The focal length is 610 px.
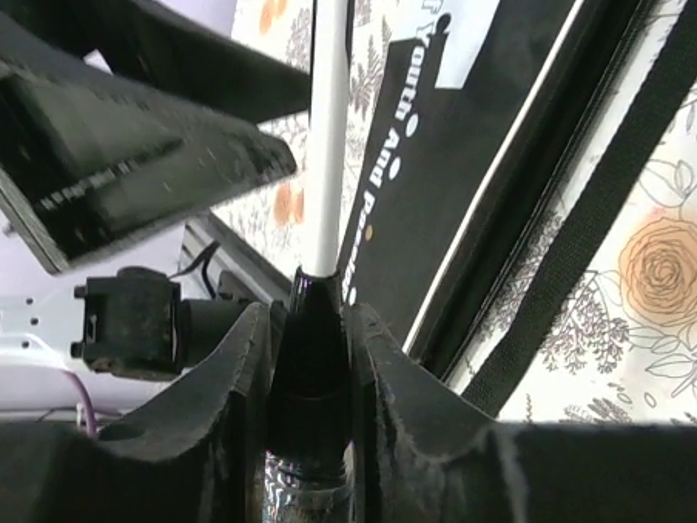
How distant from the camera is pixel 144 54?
0.231m

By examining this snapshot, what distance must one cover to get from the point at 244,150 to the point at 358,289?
0.176 meters

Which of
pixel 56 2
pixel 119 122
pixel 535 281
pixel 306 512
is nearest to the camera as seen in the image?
pixel 306 512

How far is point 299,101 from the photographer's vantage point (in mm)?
238

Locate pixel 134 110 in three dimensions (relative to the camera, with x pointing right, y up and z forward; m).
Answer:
(-0.062, 0.044, 0.172)

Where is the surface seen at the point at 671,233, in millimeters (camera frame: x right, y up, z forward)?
(115, 10, 221)

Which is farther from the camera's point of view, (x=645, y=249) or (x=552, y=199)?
(x=552, y=199)

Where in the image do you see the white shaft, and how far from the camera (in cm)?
(332, 68), 11.5 cm

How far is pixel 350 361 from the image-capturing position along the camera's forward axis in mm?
128

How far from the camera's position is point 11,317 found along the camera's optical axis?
0.447m

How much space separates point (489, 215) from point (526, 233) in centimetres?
2.1

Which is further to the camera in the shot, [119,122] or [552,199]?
[552,199]

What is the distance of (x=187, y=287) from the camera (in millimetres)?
736

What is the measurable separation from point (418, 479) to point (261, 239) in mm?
521

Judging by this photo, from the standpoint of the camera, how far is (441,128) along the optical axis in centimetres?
29.2

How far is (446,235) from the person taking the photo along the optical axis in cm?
28.1

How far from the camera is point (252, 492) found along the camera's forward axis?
4.29 inches

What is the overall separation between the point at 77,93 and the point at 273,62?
0.087 metres
